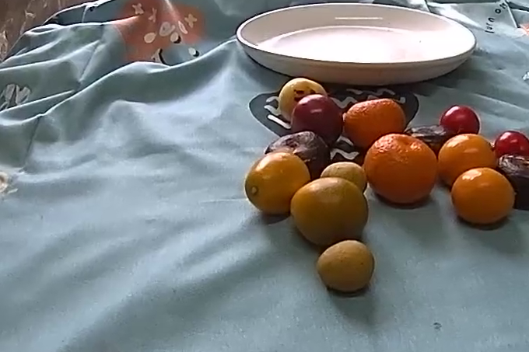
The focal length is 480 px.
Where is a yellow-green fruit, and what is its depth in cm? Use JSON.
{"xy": [348, 265], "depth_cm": 23.4}
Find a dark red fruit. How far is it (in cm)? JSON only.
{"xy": [317, 114], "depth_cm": 33.9}
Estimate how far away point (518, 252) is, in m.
0.26
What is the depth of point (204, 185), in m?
0.31
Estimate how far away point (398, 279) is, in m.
0.25
